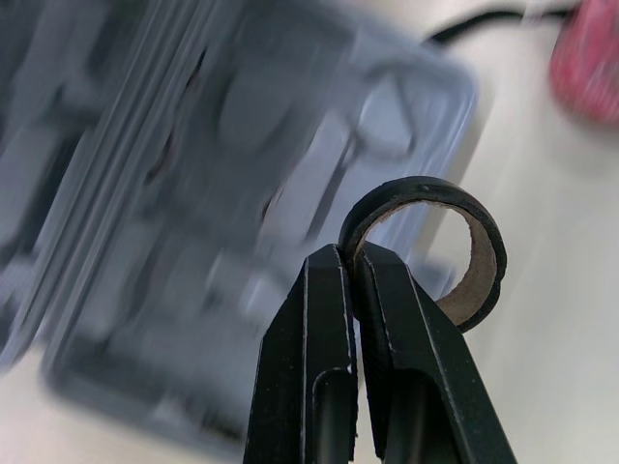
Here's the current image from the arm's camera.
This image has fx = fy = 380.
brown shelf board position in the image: Not in view.
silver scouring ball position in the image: No silver scouring ball in this image.
the spot at x=100, y=174 distance from viewpoint: 146 mm.
pixel of the dark tape roll: x=421, y=185
